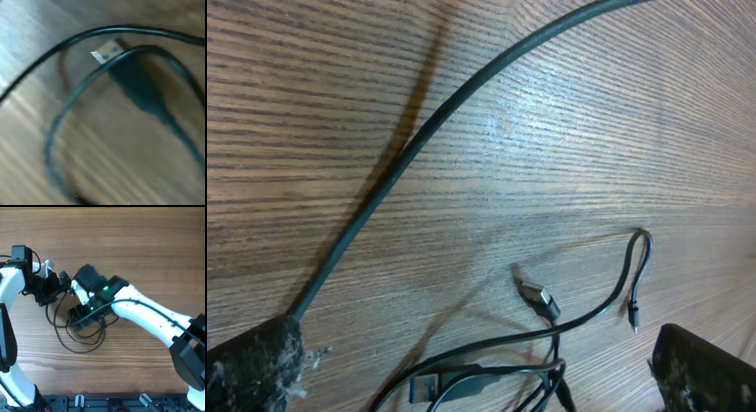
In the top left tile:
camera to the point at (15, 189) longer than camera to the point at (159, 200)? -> Yes.
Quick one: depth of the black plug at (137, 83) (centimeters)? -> 15.6cm.
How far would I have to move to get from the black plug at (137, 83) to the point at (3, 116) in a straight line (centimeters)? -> 8.4cm.
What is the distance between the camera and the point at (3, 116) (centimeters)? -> 18.5cm.
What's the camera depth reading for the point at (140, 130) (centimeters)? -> 16.4cm.
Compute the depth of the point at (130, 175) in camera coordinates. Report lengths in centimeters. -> 17.0cm.
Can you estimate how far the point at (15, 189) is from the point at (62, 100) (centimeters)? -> 6.8cm.
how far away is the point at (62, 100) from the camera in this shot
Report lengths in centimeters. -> 17.2cm.
